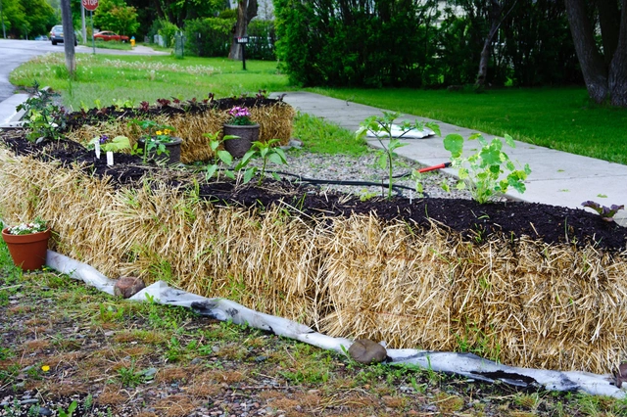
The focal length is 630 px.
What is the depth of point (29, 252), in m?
4.207
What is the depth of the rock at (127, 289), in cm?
372.5
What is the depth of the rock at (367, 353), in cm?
292.4
